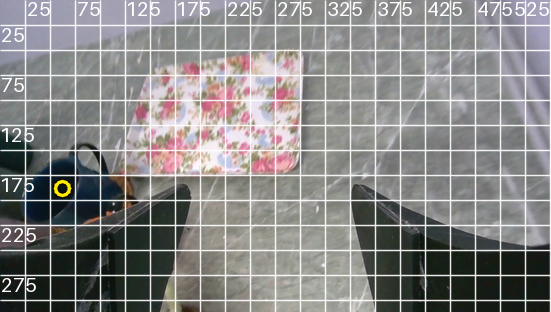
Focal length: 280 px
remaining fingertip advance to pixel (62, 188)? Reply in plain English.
0.142m in the pointing direction.
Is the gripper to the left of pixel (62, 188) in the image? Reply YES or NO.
NO
